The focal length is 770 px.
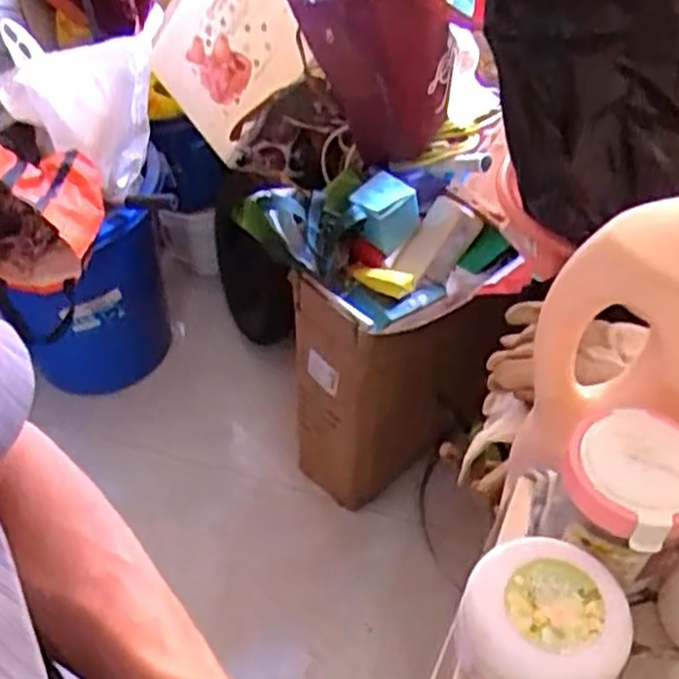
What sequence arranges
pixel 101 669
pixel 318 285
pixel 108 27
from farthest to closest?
pixel 108 27 > pixel 318 285 > pixel 101 669

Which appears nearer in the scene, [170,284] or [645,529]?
[645,529]

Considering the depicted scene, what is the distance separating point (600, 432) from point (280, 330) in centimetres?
138.0

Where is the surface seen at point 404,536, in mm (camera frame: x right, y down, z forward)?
(129, 393, 1531)

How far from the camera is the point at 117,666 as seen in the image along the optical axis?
353mm

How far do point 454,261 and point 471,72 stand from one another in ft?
0.98

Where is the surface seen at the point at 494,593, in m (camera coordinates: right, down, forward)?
(0.081, 0.133, 0.402)

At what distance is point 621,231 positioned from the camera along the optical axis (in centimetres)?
47.0

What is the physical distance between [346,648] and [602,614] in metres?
1.17

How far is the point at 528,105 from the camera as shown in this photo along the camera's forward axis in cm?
70.4

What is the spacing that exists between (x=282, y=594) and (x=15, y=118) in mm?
1063

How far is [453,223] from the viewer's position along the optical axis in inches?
49.97

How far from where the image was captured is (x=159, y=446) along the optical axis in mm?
1732

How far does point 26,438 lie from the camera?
0.41m

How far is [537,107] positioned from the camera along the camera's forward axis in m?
0.69

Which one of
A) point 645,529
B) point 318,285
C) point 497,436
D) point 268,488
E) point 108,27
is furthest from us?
point 108,27

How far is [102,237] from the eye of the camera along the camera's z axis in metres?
1.44

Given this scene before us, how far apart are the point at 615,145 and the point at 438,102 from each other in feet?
1.90

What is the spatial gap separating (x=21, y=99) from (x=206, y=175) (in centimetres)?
47.1

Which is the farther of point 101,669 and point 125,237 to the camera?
point 125,237

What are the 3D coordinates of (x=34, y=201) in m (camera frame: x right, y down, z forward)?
(-0.501, -0.227, 1.239)

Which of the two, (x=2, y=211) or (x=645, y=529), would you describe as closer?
(x=645, y=529)

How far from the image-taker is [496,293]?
48.04 inches
